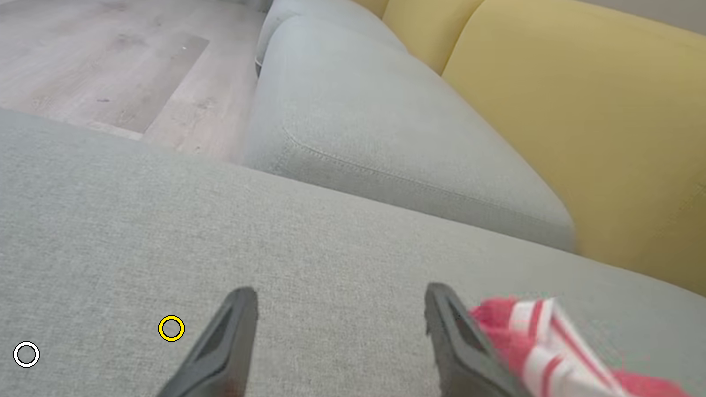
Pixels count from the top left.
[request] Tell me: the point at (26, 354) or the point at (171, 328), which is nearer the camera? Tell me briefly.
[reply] The point at (26, 354) is in front.
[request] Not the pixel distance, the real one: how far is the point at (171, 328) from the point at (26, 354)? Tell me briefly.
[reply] I get 61 mm.
